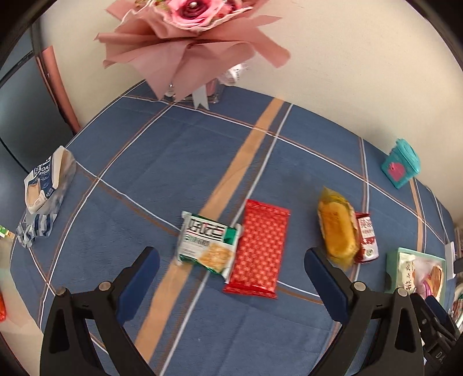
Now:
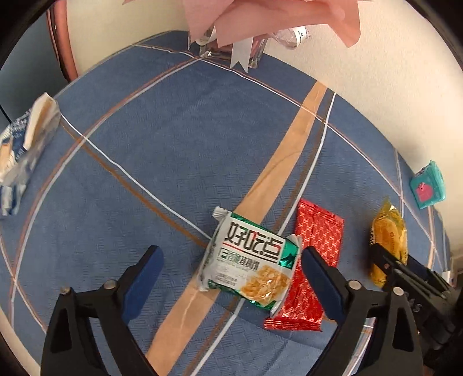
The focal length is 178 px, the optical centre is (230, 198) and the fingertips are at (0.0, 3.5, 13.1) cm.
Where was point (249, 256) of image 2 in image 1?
[202, 238]
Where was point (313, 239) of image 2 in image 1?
[257, 226]
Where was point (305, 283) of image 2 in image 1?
[252, 258]
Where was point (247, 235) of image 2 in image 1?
[201, 225]
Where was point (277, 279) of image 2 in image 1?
[223, 252]
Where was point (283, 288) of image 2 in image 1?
[228, 258]
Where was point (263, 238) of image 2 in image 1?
[211, 226]
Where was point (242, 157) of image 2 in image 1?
[203, 178]
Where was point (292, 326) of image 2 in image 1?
[249, 293]
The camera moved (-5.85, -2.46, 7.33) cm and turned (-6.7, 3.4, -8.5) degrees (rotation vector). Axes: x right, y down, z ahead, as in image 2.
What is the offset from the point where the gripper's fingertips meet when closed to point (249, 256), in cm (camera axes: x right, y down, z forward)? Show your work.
Match in image 1: (202, 238)
Lens distortion: small
With the camera's turn undone = (202, 238) rotated by (6.7, -3.4, 8.5) degrees = (188, 212)
Shift in x = 188 - 249 = -61 px
Pixels from centre = 188 - 230 = -42 px
Depth = (focal length × move right - pixels from centre × move ahead) / shift = (178 × (-5.85) - (-42) × 7.33) / (-61) = (-1041.3 - (-307.86)) / (-61) = -733.44 / (-61) = 12.0 cm
Right of the camera ≈ 1.3 cm
Down from the camera ≈ 4.1 cm
Offset = (right, down, depth) - fingertips = (1.3, 4.1, 12.0) - (0.0, 3.5, 13.1) = (1.3, 0.6, -1.1) cm
Would the fingertips close on that exact spot? yes
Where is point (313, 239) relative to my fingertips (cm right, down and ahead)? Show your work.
Match in image 1: (257, 226)
Lens distortion: too large to triangulate
Depth ≈ 14.8 cm
Right of the camera ≈ 7.6 cm
Down from the camera ≈ 3.8 cm
Offset = (right, down, depth) - fingertips = (7.6, 3.8, 14.8) - (0.0, 3.5, 13.1) = (7.6, 0.3, 1.7) cm
Would the fingertips close on that exact spot? no
